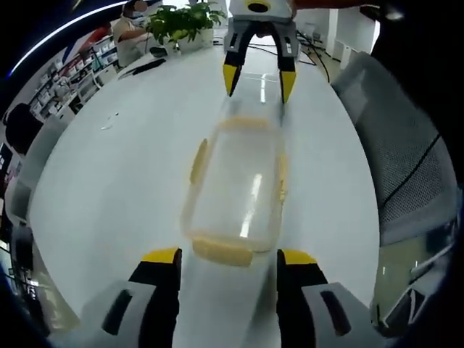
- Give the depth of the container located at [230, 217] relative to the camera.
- 169 mm
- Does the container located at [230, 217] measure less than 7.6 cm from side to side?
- No
